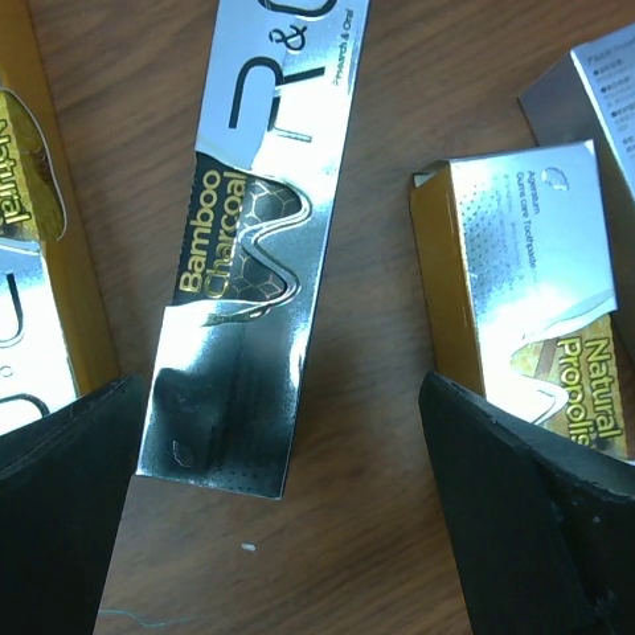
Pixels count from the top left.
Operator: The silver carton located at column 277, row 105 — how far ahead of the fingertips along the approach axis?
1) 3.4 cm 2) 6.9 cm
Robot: 2
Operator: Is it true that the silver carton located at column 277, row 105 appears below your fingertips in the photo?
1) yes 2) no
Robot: 2
